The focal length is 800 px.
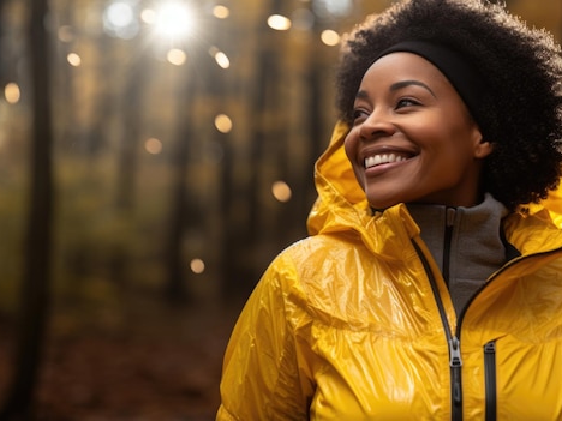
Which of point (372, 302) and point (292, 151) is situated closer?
point (372, 302)

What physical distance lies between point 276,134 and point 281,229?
2873 millimetres

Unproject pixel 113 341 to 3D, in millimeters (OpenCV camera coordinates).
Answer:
(-2930, 2290, 14074)

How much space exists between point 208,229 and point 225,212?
599 centimetres

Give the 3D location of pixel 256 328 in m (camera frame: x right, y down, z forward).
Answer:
(-0.07, 0.33, 2.24)

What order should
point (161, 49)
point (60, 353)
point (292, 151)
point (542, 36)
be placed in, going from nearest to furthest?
point (542, 36) → point (60, 353) → point (161, 49) → point (292, 151)

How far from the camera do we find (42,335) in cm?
732

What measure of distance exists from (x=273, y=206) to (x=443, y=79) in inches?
863

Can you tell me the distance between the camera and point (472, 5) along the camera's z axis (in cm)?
243

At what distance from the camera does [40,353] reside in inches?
291

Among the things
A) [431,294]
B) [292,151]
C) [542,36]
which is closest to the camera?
[431,294]

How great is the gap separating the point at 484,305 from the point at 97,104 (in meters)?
21.6

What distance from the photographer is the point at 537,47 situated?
247cm

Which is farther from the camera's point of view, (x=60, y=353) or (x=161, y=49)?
(x=161, y=49)

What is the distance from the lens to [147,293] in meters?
19.3

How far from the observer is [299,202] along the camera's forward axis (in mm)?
21246

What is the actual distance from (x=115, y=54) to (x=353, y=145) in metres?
19.5

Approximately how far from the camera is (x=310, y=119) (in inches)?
686

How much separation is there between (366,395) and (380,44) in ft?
3.67

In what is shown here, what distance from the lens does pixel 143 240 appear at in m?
20.5

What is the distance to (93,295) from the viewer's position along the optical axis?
1578 centimetres

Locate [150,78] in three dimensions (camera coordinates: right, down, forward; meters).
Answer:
(-3.69, -3.74, 22.78)

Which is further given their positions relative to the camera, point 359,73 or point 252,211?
point 252,211
